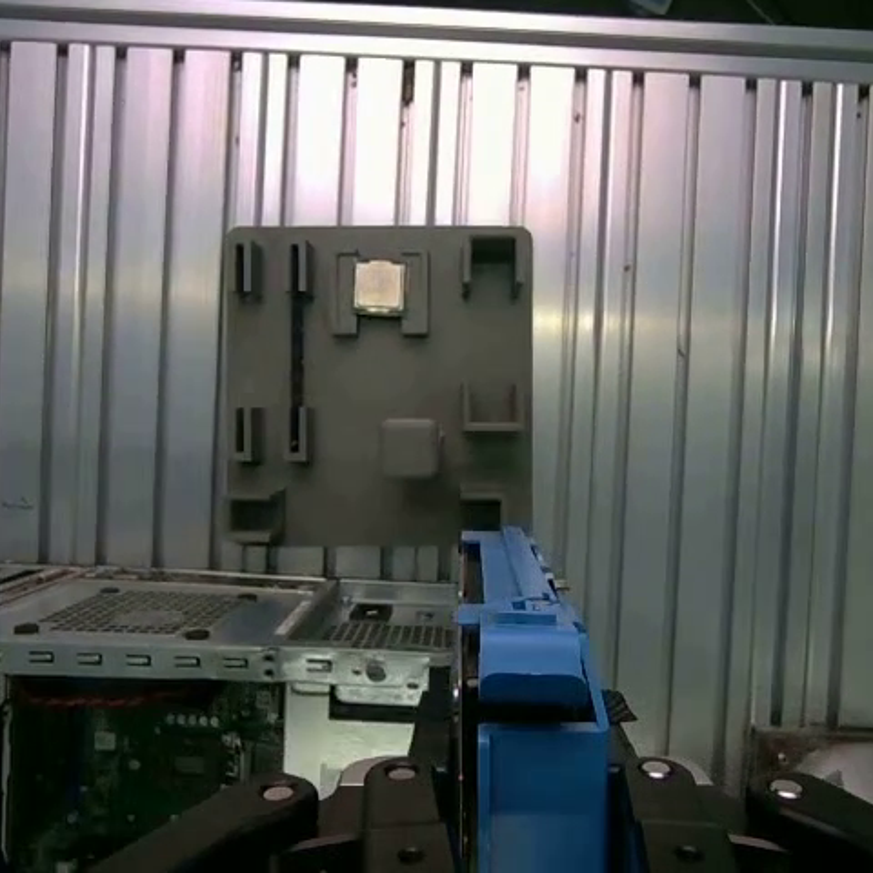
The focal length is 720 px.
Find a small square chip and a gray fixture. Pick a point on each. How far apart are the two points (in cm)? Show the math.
Small square chip: at (377, 284), depth ≈ 47.6 cm
Gray fixture: at (373, 390), depth ≈ 48.9 cm
Gap in the image plane ≈ 6.9 cm
Depth gap = 48.9 - 47.6 = 1.3 cm
Total distance = sqrt(gap in the image plane^2 + depth gap^2) = sqrt(6.9^2 + 1.3^2) = 7.0 cm
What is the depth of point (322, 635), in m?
0.40
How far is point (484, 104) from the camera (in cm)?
49.7
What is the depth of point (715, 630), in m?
0.50
